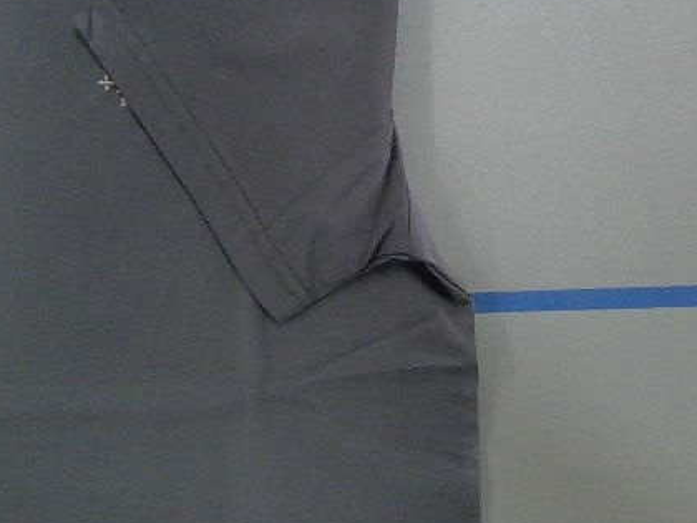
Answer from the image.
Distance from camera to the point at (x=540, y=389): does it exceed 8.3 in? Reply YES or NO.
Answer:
YES
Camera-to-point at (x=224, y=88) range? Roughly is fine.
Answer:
about 14 in
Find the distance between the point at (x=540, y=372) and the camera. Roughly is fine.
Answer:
about 14 in
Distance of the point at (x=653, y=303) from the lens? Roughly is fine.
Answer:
about 14 in
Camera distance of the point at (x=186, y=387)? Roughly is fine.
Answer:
about 15 in
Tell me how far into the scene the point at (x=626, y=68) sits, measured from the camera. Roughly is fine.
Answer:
about 14 in
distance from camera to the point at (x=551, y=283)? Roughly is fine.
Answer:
about 14 in
